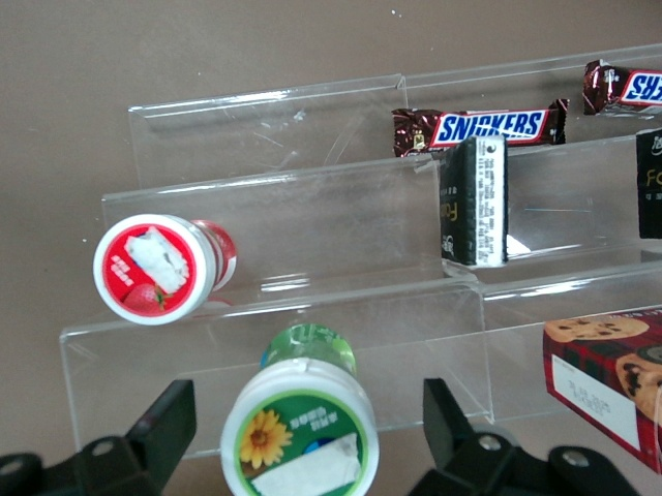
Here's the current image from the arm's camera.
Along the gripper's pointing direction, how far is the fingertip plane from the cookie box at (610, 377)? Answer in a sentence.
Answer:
Projected onto the approach axis, the distance from the fingertips to the cookie box at (610, 377) comes to 1 centimeter.
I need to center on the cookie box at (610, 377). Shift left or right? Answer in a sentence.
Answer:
The side of the gripper that the cookie box at (610, 377) is on is the right.
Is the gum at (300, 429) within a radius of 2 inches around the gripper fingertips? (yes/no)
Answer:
yes
